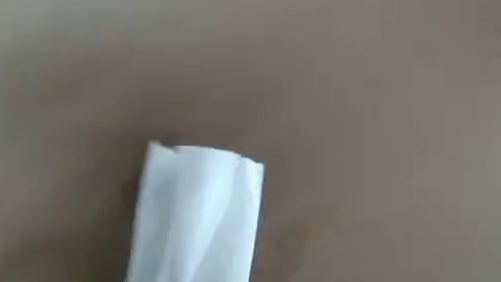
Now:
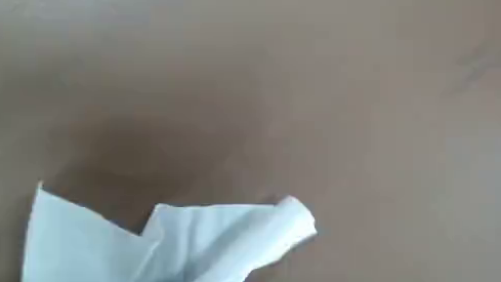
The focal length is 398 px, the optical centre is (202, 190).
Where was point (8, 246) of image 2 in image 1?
[128, 196]
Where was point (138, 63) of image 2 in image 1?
[230, 42]
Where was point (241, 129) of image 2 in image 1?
[311, 95]
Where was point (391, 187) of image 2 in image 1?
[441, 143]
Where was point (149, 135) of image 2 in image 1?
[237, 102]
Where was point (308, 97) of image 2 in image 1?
[368, 66]
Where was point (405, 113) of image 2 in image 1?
[453, 76]
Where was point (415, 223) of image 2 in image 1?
[463, 176]
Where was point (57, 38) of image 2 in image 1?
[168, 26]
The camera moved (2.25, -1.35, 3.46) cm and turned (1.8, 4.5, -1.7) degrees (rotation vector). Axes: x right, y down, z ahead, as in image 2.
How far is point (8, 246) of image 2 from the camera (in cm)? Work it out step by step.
Same point in image 1: (128, 196)
Lens distortion: small
Without the rotation = (128, 196) rotated by (-1.8, -4.5, 1.7) degrees = (95, 206)
Disparity in x = 95 - 8 = 87 px
Pixels from centre = 95 - 202 = -107 px
Depth = (focal length * move right - pixels from centre * move ahead) / disparity = (398 * 2.25 - (-107) * 3.46) / 87 = (895.5 - (-370.22)) / 87 = 1265.72 / 87 = 14.5 cm
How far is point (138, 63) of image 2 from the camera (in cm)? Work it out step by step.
Same point in image 1: (230, 42)
Lens distortion: small
Without the rotation = (230, 42) rotated by (-1.8, -4.5, 1.7) degrees = (203, 57)
Disparity in x = 203 - 138 = 65 px
Pixels from centre = 203 - 202 = 1 px
Depth = (focal length * move right - pixels from centre * move ahead) / disparity = (398 * 2.25 - 1 * 3.46) / 65 = (895.5 - 3.46) / 65 = 892.04 / 65 = 13.7 cm
